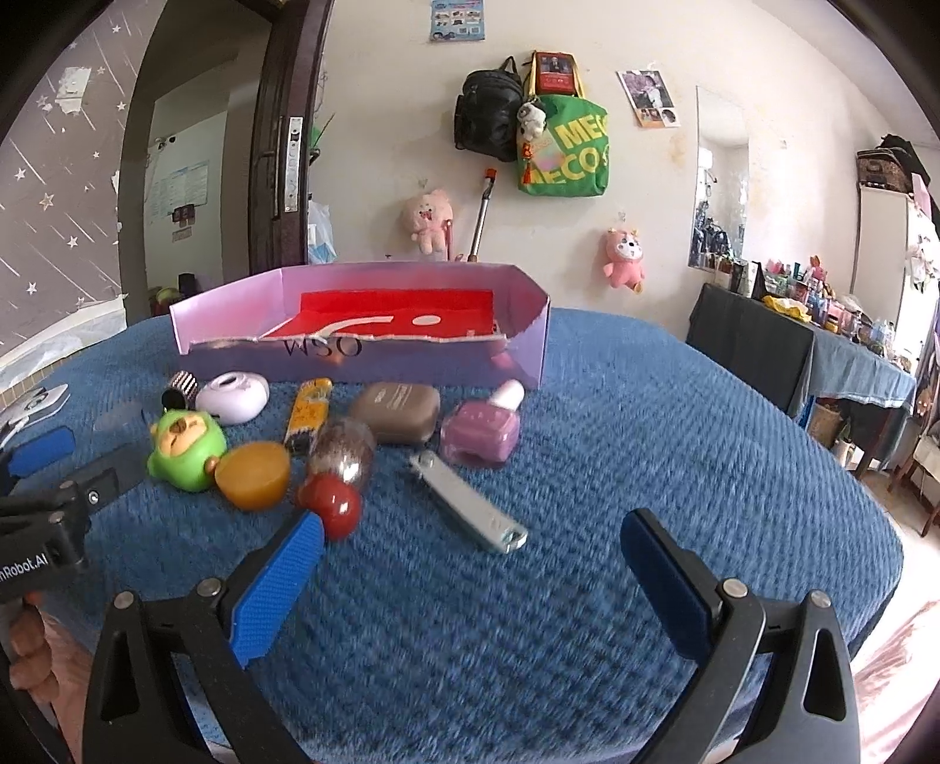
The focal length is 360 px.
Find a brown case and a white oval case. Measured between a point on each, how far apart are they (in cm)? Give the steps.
Brown case: pixel (396, 412), depth ≈ 18.2 cm
White oval case: pixel (232, 397), depth ≈ 18.3 cm
Gap in the image plane ≈ 10.6 cm
Depth gap = 18.3 − 18.2 = 0.1 cm
Total distance = √(gap in the image plane² + depth gap²) = √(10.6² + 0.1²) = 10.6 cm
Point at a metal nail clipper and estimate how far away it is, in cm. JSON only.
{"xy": [467, 500], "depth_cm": 14.1}
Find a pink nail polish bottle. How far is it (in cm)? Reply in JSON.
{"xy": [484, 432], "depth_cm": 17.0}
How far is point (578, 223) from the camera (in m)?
1.158
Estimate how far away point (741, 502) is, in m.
0.146
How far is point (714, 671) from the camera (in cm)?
3.8
